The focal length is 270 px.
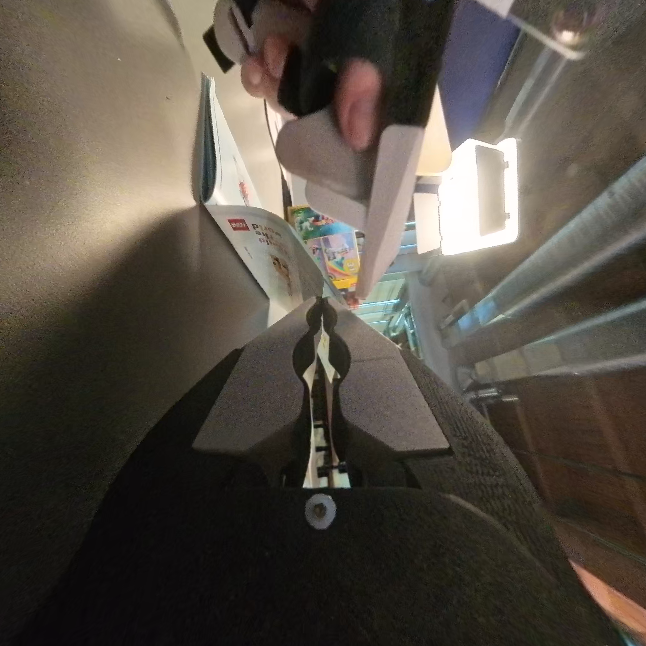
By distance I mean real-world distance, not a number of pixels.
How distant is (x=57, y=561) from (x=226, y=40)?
0.24 m

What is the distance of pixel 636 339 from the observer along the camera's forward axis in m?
1.85

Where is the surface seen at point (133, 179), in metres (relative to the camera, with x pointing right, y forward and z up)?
(-0.080, 0.115, 0.061)

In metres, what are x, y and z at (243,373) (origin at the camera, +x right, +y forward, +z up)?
(-0.025, 0.086, -0.016)

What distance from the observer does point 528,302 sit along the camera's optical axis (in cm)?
274.8

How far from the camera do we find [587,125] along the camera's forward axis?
7.568 ft

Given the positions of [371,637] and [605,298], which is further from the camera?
[605,298]

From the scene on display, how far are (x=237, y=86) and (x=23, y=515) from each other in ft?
1.31

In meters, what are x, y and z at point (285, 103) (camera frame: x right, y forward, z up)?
(-0.018, 0.127, 0.103)

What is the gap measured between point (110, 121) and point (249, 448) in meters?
0.13

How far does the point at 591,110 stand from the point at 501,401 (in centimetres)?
343.2

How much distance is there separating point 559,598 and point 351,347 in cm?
7.0

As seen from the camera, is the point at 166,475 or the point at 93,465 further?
the point at 93,465

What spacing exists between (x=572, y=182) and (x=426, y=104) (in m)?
3.62

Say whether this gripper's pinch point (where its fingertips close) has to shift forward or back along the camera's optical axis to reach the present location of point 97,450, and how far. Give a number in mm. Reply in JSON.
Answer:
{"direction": "back", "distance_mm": 70}

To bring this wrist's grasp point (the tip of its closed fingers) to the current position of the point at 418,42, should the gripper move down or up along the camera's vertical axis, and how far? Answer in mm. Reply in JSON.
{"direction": "up", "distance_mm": 78}

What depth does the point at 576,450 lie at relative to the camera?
2911mm

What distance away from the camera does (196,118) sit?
18.7 centimetres

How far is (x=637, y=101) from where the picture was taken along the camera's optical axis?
1.95m

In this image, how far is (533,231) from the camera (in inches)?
121.21

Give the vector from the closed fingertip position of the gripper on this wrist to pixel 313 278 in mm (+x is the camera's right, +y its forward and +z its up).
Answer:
(-6, 12, 14)

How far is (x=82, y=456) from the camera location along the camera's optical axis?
0.257 ft

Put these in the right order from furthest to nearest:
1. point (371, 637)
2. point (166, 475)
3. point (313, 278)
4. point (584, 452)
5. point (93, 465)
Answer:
point (584, 452) → point (313, 278) → point (93, 465) → point (166, 475) → point (371, 637)

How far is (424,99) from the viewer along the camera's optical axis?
3.65 inches

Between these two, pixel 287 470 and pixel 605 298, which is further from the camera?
pixel 605 298

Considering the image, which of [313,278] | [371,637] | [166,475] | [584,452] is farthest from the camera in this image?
[584,452]

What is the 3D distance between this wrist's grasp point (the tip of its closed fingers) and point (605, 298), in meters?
3.59
